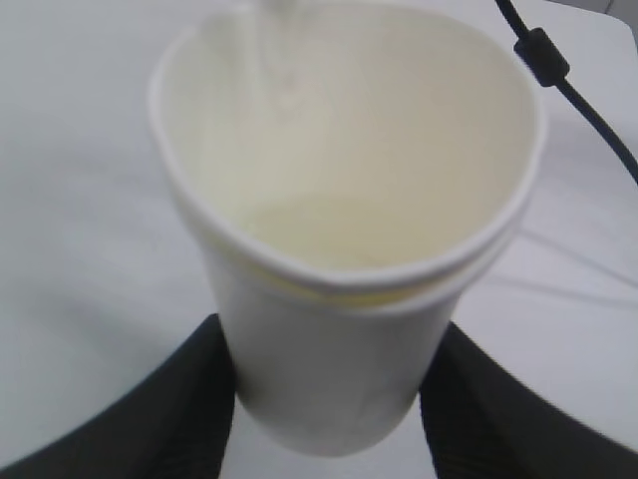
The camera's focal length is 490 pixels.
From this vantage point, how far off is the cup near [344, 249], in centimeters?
14.5 centimeters

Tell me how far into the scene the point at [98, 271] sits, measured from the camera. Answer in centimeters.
24.9 centimeters

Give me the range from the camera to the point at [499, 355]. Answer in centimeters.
23.4 centimeters

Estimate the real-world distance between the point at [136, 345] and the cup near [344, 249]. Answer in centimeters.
12.8 centimeters

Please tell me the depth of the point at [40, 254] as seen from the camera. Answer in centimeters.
25.3 centimeters

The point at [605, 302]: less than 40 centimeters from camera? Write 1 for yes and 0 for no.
1

